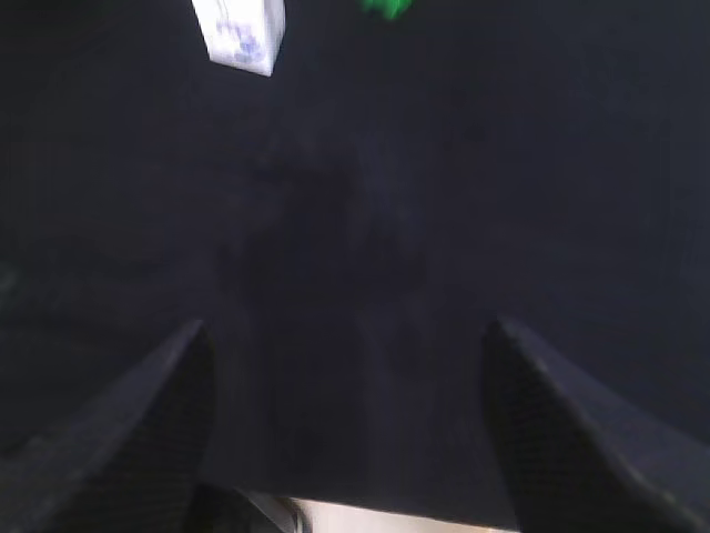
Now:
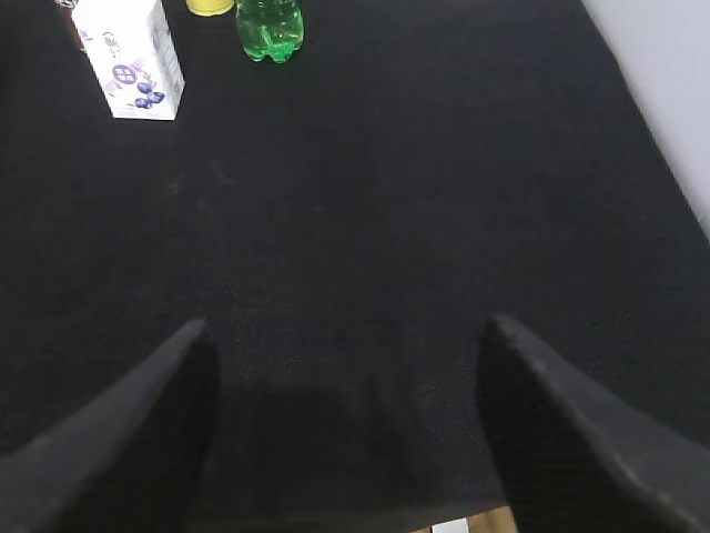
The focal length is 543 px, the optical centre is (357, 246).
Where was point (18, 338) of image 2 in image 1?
[117, 300]
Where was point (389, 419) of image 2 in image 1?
[427, 448]
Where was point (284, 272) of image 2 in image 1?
[357, 281]
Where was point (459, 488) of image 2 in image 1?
[473, 520]
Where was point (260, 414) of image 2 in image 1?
[317, 418]
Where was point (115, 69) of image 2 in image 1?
[221, 27]
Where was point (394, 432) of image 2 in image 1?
[428, 460]
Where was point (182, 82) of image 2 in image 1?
[284, 26]
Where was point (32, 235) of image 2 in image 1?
[129, 192]
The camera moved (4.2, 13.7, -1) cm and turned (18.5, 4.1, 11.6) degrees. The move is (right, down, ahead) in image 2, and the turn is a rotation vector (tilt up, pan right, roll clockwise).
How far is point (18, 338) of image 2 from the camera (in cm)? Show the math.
Match in image 1: (117, 300)
Lens distortion: small
Without the rotation = (117, 300) rotated by (-18.5, -4.1, -11.6) degrees = (77, 556)
Shift in y = 556 - 338 = 218 px
Pixels from centre = 556 - 246 = 310 px
Depth = (focal length * move down - pixels from centre * move ahead) / shift = (543 * 13.7 - 310 * (-1)) / 218 = (7439.1 - (-310)) / 218 = 7749.1 / 218 = 35.5 cm
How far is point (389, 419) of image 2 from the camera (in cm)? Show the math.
Match in image 1: (427, 448)
Lens distortion: small
Without the rotation = (427, 448) rotated by (-18.5, -4.1, -11.6) degrees = (464, 660)
Shift in y = 660 - 419 = 241 px
Pixels from centre = 660 - 246 = 414 px
Depth = (focal length * move down - pixels from centre * move ahead) / shift = (543 * 13.7 - 414 * (-1)) / 241 = (7439.1 - (-414)) / 241 = 7853.1 / 241 = 32.6 cm
